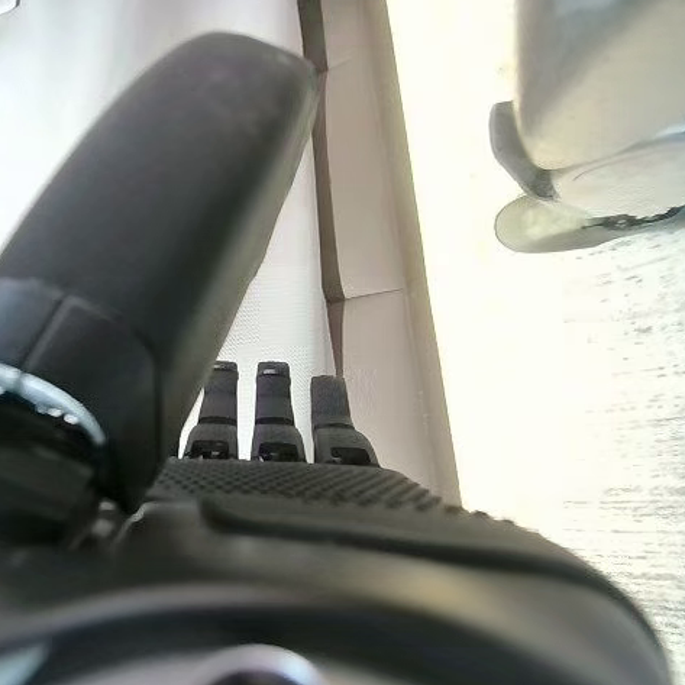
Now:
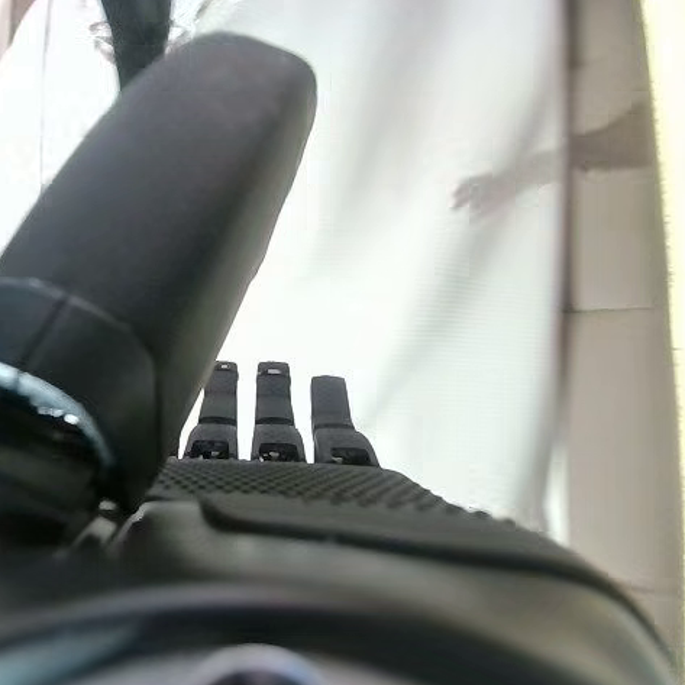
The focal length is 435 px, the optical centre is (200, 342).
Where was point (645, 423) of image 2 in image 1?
[405, 387]
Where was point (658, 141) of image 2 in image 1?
[388, 144]
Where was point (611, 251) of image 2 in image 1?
[362, 245]
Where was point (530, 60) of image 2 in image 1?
hidden
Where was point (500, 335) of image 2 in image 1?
[282, 331]
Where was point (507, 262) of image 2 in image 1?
[280, 267]
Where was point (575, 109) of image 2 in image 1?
[321, 120]
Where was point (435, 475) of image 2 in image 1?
hidden
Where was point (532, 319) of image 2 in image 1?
[306, 313]
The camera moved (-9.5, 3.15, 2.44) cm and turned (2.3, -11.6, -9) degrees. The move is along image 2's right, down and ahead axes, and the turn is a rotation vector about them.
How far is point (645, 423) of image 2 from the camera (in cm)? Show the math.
Match in image 1: (405, 387)
Lens distortion: small
With the camera's turn undone = (405, 387) rotated by (-2.3, 11.6, 9) degrees = (514, 455)
Shift in x = 514 - 645 = -131 px
Pixels from centre = 514 - 200 = 314 px
Depth = (focal length · move right - pixels from centre · move ahead) / shift = (435 · (-9.5) - 314 · 2.44) / (-131) = (-4132.5 - 766.16) / (-131) = -4898.66 / (-131) = 37.4 cm
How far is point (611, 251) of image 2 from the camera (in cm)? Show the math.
Match in image 1: (362, 245)
Lens distortion: small
With the camera's turn undone = (362, 245) rotated by (-2.3, 11.6, 9) degrees = (484, 290)
Shift in x = 484 - 611 = -127 px
Pixels from centre = 484 - 200 = 284 px
Depth = (focal length · move right - pixels from centre · move ahead) / shift = (435 · (-9.5) - 284 · 2.44) / (-127) = (-4132.5 - 692.96) / (-127) = -4825.46 / (-127) = 38.0 cm
